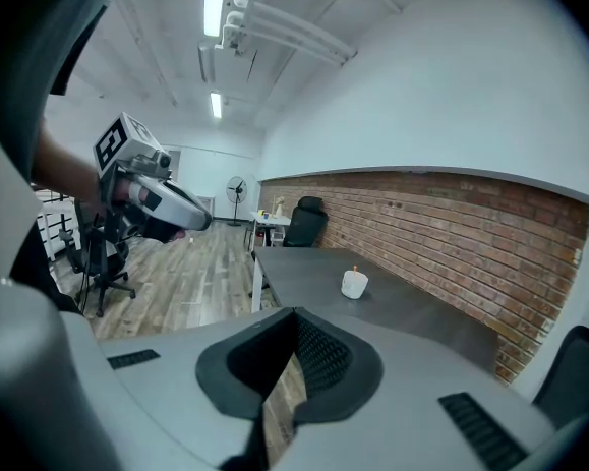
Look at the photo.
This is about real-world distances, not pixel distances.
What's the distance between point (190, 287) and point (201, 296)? 21.2cm
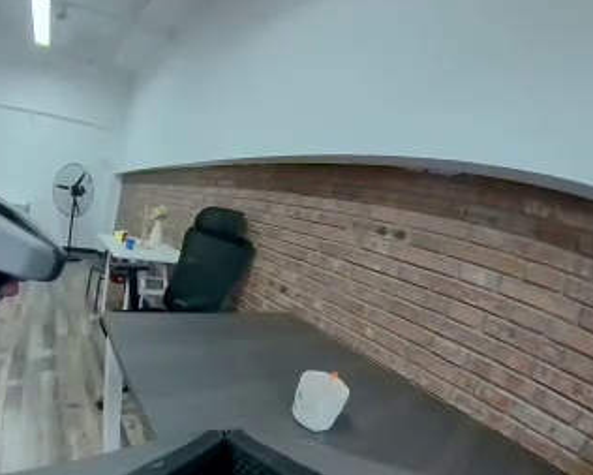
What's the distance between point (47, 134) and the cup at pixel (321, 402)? 451.2cm
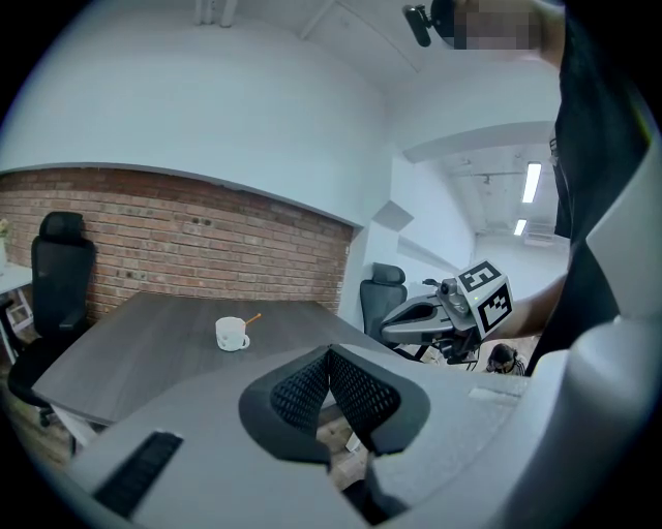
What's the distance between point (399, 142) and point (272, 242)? 132.5cm
